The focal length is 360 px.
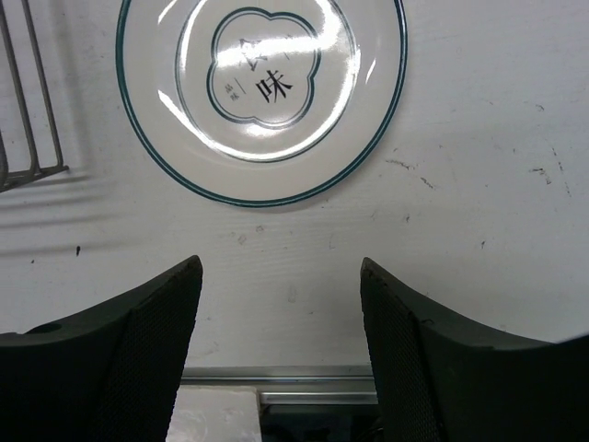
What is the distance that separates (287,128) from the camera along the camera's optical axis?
0.758 feet

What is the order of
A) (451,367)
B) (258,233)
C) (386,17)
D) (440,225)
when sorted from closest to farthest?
(451,367)
(386,17)
(440,225)
(258,233)

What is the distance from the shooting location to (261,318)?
10.44 inches

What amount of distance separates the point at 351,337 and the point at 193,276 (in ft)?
0.512

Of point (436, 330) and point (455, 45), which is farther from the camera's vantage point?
point (455, 45)

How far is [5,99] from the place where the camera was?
26.3 centimetres

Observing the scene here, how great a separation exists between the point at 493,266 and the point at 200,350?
0.219 m

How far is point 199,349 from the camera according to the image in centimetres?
27.8

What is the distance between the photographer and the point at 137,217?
26.5 centimetres

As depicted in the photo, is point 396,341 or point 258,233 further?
point 258,233

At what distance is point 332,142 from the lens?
226 mm

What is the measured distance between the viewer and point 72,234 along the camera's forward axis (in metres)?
0.276

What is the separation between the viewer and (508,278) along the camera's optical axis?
0.232 meters

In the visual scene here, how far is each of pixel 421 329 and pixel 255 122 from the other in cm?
18.7

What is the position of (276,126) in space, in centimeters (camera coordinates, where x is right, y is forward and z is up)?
(-1.2, 23.2, 6.4)

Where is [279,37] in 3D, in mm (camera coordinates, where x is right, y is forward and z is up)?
(-10, 222, 117)

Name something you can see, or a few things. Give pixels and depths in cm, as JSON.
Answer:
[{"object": "metal rail", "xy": [313, 377], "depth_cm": 26.9}]
